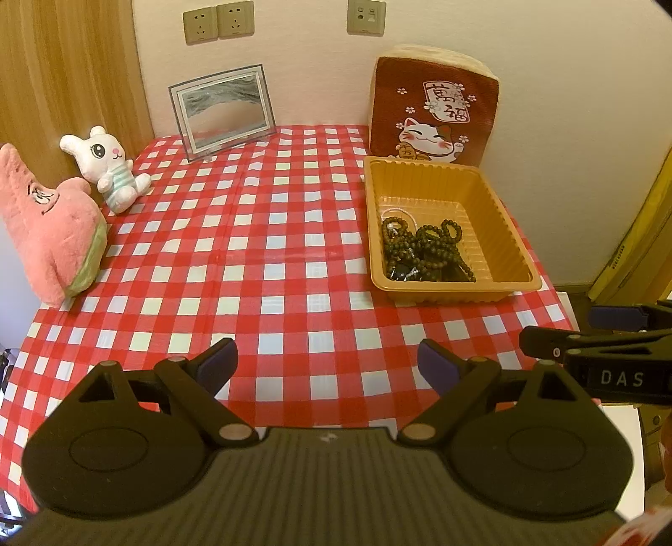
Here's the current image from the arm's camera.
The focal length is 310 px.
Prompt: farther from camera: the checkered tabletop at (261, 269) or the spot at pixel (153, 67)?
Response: the spot at pixel (153, 67)

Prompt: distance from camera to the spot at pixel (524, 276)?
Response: around 33.0 centimeters

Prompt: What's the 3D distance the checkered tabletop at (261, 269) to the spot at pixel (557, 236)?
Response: around 118.7 centimeters

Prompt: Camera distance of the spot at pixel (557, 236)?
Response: around 100.9 centimeters

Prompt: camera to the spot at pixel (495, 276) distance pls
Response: around 38.7 centimeters

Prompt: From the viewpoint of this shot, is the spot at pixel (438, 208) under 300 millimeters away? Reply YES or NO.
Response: NO

